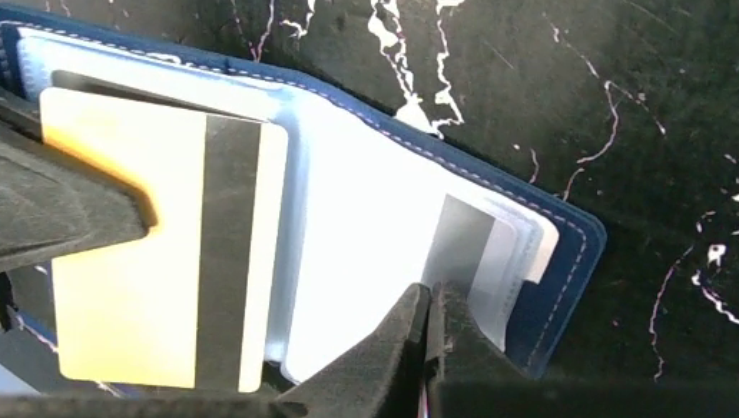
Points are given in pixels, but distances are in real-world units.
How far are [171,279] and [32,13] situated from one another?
73mm

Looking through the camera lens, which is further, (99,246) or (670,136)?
(99,246)

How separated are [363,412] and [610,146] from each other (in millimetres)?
76

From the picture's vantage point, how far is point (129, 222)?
157 mm

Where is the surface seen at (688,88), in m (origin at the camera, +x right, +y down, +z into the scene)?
(0.057, -0.022, 0.105)

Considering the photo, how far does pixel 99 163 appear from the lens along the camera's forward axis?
0.522 ft

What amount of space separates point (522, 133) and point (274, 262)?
75 millimetres

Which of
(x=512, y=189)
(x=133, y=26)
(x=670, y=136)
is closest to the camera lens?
(x=670, y=136)

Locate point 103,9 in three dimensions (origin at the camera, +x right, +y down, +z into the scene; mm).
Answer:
(-77, -59, 197)

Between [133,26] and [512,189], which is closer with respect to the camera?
[512,189]

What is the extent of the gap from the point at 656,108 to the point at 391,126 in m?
0.061

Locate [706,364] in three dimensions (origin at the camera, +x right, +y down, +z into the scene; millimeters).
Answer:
(72, 33, 123)

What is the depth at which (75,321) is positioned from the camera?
0.572ft

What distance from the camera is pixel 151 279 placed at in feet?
0.555

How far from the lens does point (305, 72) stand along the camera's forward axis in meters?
0.159

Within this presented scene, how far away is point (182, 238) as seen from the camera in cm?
16.5

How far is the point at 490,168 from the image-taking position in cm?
13.6

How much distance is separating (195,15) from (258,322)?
84 millimetres

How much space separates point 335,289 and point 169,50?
2.93 inches

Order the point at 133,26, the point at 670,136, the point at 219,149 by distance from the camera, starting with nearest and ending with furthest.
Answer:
the point at 670,136 < the point at 219,149 < the point at 133,26

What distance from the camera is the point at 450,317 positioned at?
0.115 meters

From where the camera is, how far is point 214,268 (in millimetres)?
167
